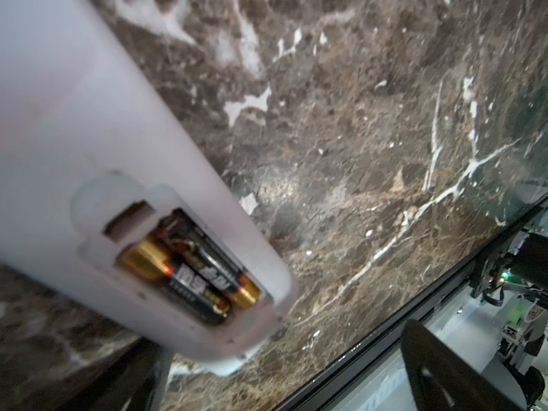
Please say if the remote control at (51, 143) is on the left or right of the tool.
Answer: left
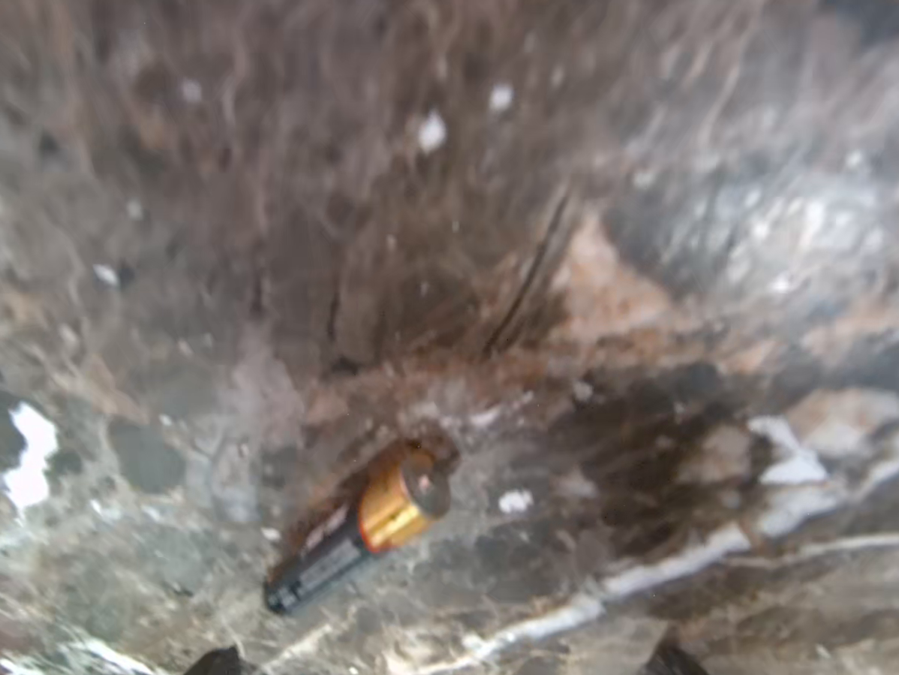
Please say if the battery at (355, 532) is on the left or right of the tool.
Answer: left
